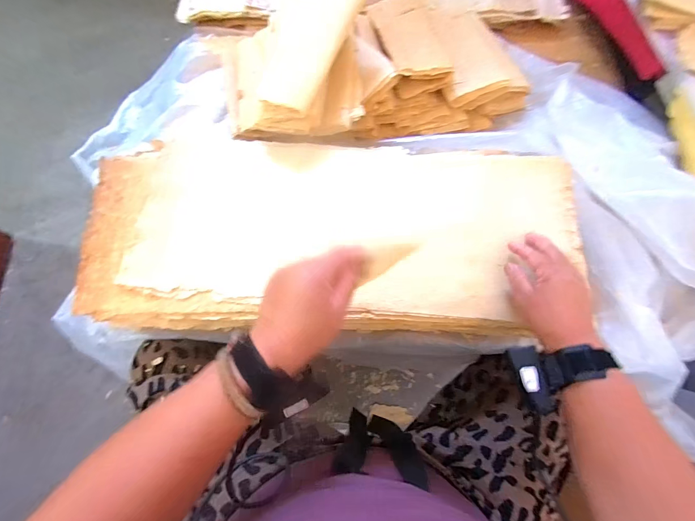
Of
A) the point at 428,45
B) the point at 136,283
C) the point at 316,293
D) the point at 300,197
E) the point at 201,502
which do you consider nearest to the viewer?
the point at 316,293

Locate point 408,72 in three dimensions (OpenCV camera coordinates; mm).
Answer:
(110, -341, 576)

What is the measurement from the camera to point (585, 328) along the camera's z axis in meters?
0.36

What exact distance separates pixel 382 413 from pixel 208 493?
622 millimetres

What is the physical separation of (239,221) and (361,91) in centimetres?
30.9

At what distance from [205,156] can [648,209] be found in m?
0.67

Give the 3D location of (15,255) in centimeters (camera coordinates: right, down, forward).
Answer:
(-113.2, -1.9, 108.4)

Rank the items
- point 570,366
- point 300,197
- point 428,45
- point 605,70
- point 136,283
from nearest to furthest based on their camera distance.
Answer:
point 570,366, point 136,283, point 300,197, point 428,45, point 605,70

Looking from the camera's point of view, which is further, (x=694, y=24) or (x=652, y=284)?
(x=694, y=24)

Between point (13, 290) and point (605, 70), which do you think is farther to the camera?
point (13, 290)

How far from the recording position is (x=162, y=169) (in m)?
0.52

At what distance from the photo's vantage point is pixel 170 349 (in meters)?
0.50

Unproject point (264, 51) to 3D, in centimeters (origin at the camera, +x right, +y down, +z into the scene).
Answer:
(-16.7, -42.1, 63.9)

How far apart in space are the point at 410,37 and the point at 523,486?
0.79 meters

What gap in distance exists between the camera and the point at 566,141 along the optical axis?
531 mm

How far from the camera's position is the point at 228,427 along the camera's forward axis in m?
0.27

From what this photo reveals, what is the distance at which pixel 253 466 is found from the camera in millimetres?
424

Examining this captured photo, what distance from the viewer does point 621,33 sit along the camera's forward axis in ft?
2.13

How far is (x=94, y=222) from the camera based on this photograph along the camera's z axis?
486 mm

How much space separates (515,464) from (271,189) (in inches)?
21.42

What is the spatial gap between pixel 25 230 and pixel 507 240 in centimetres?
151.8

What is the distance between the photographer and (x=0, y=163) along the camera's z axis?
1.25m

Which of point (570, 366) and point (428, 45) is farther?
point (428, 45)
